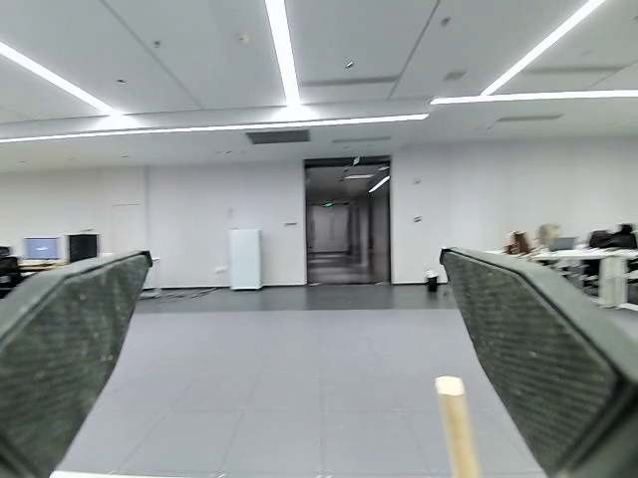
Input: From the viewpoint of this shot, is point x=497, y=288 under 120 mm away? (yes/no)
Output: yes
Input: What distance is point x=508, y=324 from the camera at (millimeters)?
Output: Estimated at 65 mm.
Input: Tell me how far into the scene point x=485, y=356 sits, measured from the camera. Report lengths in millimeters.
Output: It's about 75 mm away.
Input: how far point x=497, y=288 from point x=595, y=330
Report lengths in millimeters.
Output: Estimated: 19 mm.
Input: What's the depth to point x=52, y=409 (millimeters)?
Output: It's about 52 mm away.
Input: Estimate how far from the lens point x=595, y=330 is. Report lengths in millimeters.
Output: Approximately 50 mm.
